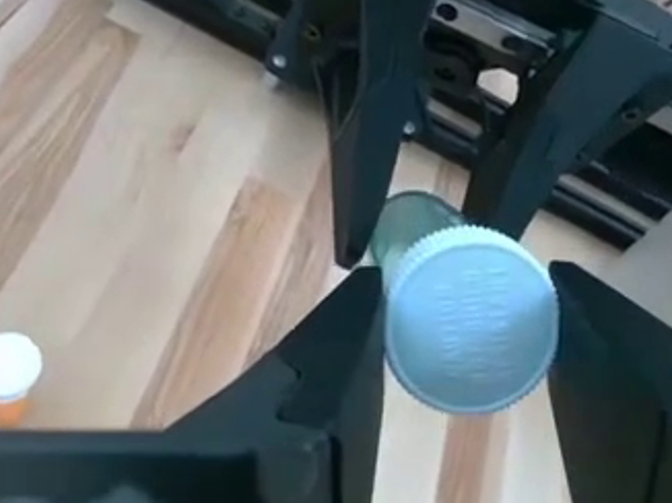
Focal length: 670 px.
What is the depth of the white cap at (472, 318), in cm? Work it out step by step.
Physical size ≈ 2.6 cm
Edge pixels: (472, 225), (472, 411)
Apparent size = 411 − 225 = 186 px
Depth = focal length × physical size / apparent size = 670 × 2.6 / 186 = 9.4 cm
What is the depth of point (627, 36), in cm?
16.1
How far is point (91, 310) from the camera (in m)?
0.353
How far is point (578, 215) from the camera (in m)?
0.551
